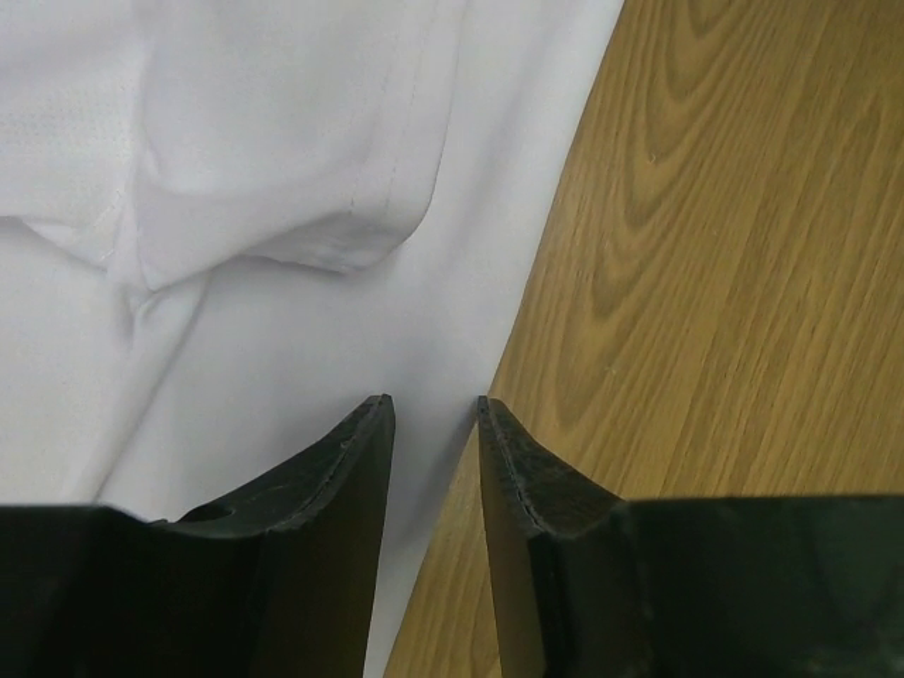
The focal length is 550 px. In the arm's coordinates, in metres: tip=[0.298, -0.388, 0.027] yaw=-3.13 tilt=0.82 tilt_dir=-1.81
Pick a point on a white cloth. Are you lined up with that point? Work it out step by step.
White cloth: pixel (180, 137)
Where the gripper would land if lowered vertically: (428, 401)
Gap right in the image: about -0.056 m
Gap up in the image: about 0.064 m
Image right, in the arm's axes = (cos(yaw), sin(yaw)) = (cos(-3.13), sin(-3.13)) = (-1.000, -0.012)
Image up, in the arm's axes = (-sin(yaw), cos(yaw)) = (0.012, -1.000)
Move = gap right * image right + gap up * image up = -0.056 * (-1.000, -0.012) + 0.064 * (0.012, -1.000) = (0.057, -0.063) m
New position = tip + move = (0.298, -0.388) + (0.057, -0.063) = (0.355, -0.451) m
Distance to move = sqrt(0.057^2 + (-0.063)^2) = 0.085 m
Lined up (within 0.02 m)? 0.085 >= 0.02, so no
